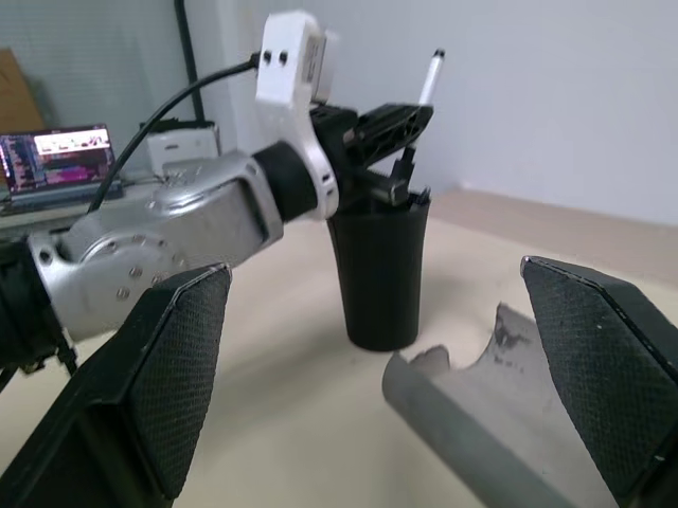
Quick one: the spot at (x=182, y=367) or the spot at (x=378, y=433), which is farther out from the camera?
The spot at (x=378, y=433)
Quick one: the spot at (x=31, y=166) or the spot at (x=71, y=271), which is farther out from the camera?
The spot at (x=31, y=166)
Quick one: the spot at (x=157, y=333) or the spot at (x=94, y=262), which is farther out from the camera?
The spot at (x=94, y=262)
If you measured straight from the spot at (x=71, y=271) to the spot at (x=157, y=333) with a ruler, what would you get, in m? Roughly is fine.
0.15m
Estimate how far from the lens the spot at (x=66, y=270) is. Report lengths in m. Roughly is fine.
0.18m
